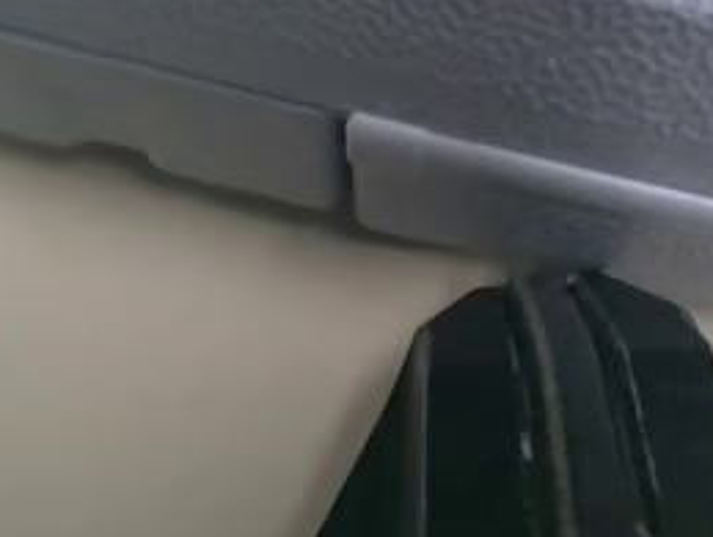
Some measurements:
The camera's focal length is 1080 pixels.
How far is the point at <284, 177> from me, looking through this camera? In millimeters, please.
Its depth is about 91 millimeters.
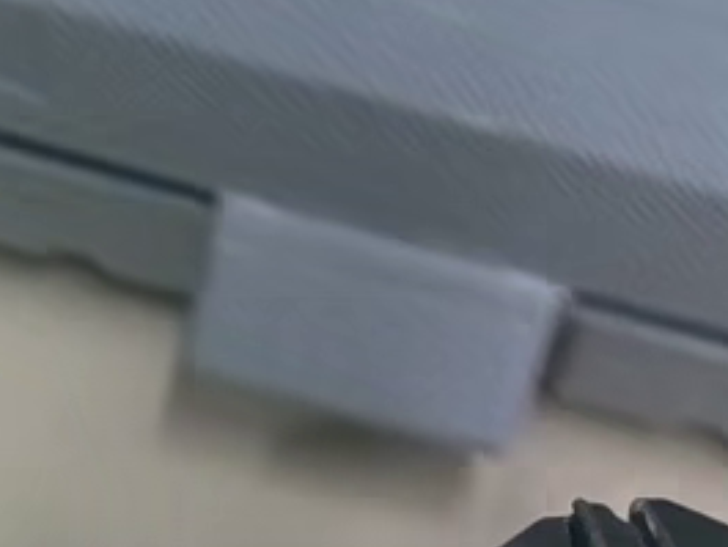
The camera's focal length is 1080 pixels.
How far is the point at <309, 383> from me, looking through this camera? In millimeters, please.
Its depth is about 121 millimeters.
